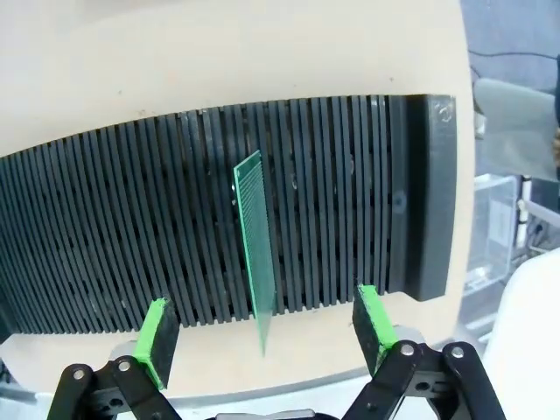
- Is the ribbed rack at (106, 227) at less than 40 centimetres from the camera? Reply YES or NO.
- YES
- Is the point at (171, 112) at less than 10 centimetres from the camera? Reply YES or NO.
- NO
- Is the point at (126, 293) at less than 60 centimetres from the camera? Reply YES or NO.
- YES
- Is the point at (284, 45) at less than 40 centimetres from the camera? Reply YES or NO.
- YES
- Is the point at (212, 205) at less than 20 centimetres from the camera? Reply YES or NO.
- NO
